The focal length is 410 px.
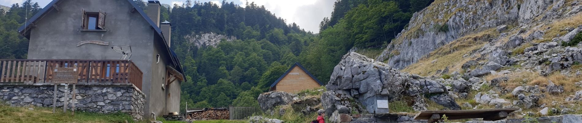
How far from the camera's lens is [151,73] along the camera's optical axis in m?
19.6

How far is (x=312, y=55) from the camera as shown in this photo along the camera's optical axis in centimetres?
6769

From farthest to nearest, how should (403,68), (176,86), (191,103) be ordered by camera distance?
1. (191,103)
2. (403,68)
3. (176,86)

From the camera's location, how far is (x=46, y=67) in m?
16.4

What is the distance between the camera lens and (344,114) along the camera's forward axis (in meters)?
15.8

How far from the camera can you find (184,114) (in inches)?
1273

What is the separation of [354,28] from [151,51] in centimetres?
4567

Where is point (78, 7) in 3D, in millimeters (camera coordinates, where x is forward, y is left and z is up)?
(19891, 10208, 2602)

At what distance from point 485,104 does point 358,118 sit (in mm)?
6299

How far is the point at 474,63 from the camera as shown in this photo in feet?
88.5

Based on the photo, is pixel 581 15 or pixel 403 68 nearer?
pixel 581 15

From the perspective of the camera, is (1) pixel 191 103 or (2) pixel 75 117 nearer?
(2) pixel 75 117

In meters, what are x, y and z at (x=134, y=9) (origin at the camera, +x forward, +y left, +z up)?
(19.92, 7.52, 2.50)

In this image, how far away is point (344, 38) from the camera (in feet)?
212

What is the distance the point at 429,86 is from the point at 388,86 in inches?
112

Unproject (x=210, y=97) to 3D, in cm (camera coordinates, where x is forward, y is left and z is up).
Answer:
(7375, 1435, -637)

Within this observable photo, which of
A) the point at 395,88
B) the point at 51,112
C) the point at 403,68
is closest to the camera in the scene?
the point at 51,112

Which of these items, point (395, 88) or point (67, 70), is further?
point (395, 88)

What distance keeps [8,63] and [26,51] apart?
41.2 m

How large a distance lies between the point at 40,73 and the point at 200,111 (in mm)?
14412

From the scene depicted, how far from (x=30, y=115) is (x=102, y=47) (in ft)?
22.8

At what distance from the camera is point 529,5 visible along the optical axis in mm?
34000

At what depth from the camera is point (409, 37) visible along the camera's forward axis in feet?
154
